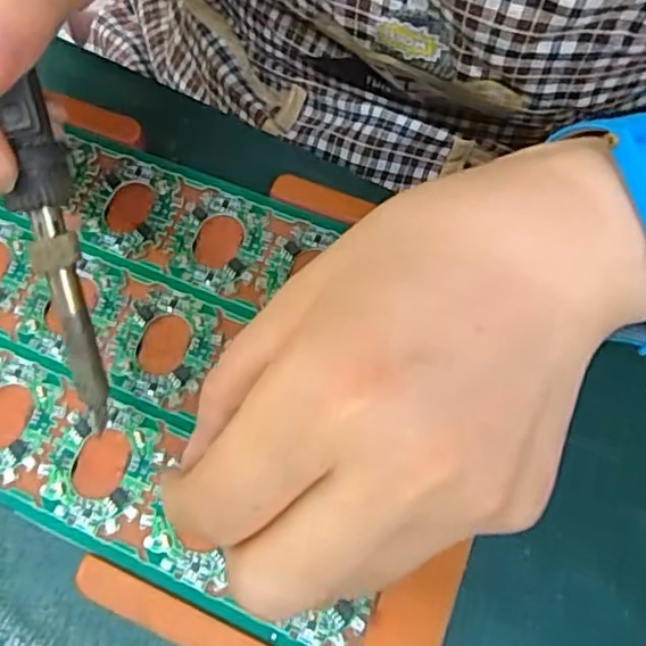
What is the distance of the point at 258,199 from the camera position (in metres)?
0.235

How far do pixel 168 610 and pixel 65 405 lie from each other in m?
0.066

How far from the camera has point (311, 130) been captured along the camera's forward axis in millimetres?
317

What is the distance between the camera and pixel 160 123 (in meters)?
0.252

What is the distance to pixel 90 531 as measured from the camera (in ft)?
0.651

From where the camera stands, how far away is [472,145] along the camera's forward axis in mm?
297

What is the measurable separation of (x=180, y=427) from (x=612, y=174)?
137mm

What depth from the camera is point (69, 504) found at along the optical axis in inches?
7.86

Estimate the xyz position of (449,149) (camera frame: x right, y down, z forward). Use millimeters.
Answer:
(55, -78, 303)

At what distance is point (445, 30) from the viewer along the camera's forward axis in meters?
0.212

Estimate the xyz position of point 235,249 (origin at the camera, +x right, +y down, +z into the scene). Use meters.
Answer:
(-0.030, -0.026, 0.229)

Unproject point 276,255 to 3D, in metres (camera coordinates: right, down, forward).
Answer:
(-0.016, -0.024, 0.228)

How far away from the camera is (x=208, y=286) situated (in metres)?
0.224

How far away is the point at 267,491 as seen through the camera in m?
0.143
